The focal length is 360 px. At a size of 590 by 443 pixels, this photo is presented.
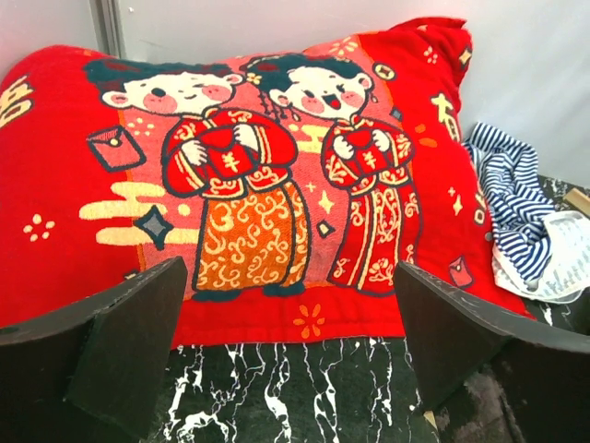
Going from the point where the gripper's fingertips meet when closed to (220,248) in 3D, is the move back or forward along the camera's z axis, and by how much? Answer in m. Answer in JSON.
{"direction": "forward", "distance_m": 0.192}

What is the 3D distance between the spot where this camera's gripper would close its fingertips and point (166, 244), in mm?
202

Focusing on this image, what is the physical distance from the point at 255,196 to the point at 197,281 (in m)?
0.100

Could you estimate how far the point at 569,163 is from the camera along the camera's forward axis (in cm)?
73.8

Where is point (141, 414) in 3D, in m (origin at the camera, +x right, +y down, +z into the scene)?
(-0.046, 0.057, 0.107)

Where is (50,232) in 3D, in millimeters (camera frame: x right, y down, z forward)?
(-205, 6, 296)

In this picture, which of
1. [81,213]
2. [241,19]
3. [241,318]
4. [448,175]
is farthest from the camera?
[241,19]

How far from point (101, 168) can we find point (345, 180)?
9.44 inches

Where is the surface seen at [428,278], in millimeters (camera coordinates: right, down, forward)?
(45, 18, 122)

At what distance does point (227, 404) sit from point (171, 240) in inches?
7.15

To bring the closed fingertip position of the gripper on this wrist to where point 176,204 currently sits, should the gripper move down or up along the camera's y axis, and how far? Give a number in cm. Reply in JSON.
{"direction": "up", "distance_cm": 3.8}

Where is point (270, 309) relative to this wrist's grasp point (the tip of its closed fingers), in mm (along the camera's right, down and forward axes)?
(-28, 78, 265)

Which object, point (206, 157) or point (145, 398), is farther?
point (206, 157)

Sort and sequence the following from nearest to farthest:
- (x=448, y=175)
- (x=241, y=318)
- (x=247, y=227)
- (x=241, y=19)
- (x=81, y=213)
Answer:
(x=81, y=213) < (x=247, y=227) < (x=241, y=318) < (x=448, y=175) < (x=241, y=19)

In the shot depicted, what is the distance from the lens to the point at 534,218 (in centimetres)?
53.2

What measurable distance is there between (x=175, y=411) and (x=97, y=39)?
1.906 feet

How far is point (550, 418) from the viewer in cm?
6.3

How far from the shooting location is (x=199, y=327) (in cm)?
38.0

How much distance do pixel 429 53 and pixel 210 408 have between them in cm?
53.4

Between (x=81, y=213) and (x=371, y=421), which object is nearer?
(x=81, y=213)

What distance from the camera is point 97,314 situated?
0.085 meters

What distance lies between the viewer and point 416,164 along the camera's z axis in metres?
0.435

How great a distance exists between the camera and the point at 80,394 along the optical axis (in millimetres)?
75

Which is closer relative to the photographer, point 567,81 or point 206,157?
point 206,157

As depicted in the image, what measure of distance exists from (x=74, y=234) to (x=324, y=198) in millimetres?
235

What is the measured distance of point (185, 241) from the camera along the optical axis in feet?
1.059

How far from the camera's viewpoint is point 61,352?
6.9 cm
